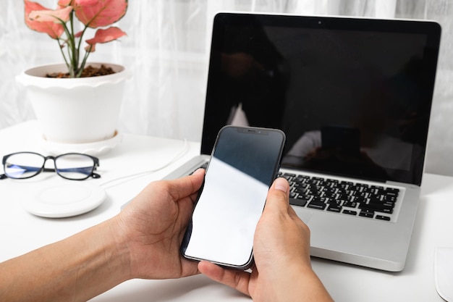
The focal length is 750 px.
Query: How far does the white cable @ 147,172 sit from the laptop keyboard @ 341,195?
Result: 27.5 centimetres.
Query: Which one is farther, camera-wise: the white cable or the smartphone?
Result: The white cable.
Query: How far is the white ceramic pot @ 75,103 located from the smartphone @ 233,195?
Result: 32.2 centimetres.
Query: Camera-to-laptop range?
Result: 100.6 centimetres.
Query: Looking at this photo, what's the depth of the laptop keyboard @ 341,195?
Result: 93.2 centimetres.
